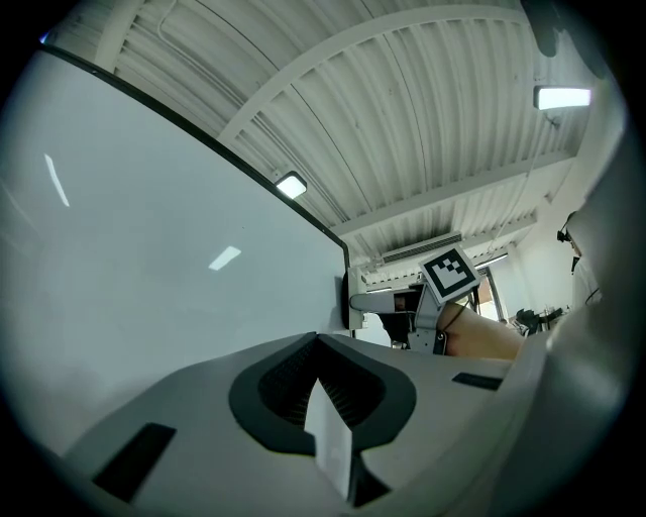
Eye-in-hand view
What is the Euclidean distance between the point at (410, 136) and the point at (441, 200)?
A. 0.44 metres
B. 0.87 metres
C. 0.22 metres
B
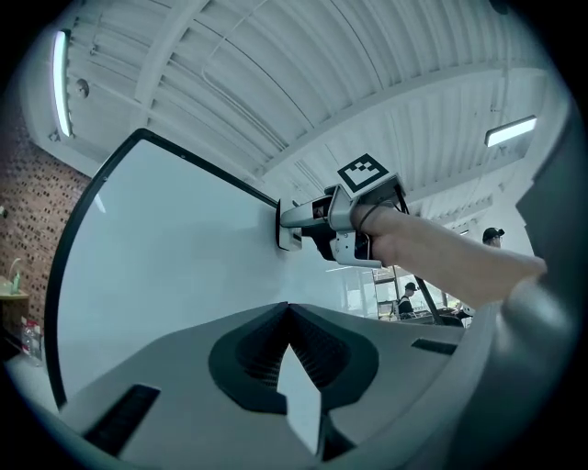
What is the Euclidean distance between the point at (245, 114) and the point at (400, 278)?
A. 6.36 metres
B. 3.93 metres
C. 10.30 metres
A
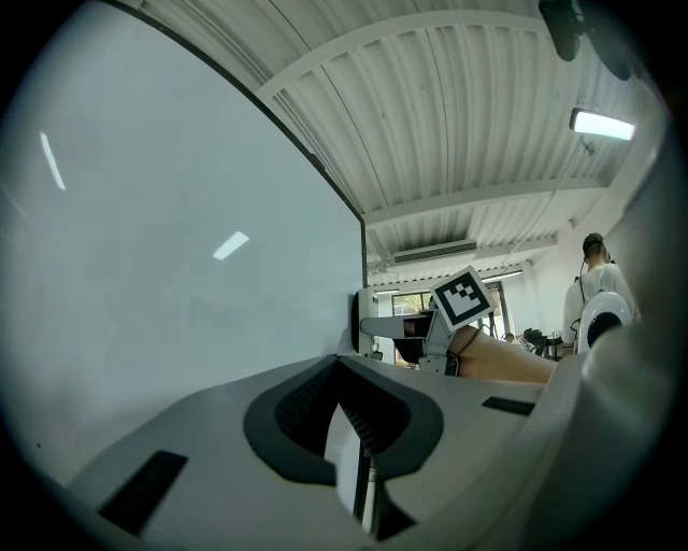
What is the Euclidean distance between the point at (409, 310) and the point at (385, 213)?
A. 7.61 metres
B. 3.94 metres
B
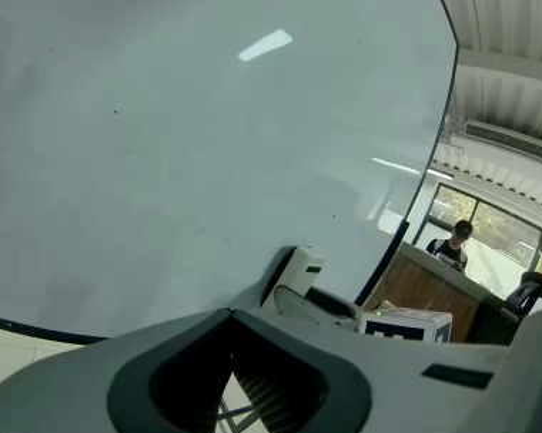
What is the Euclidean distance between the point at (354, 221) and the point at (188, 107)?
A. 0.34 metres
B. 0.16 metres
A
